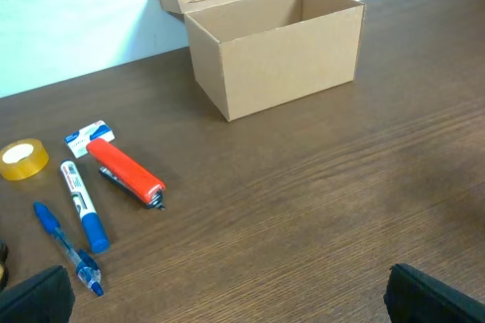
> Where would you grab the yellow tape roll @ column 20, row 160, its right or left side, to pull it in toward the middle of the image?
right
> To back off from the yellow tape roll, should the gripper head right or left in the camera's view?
right
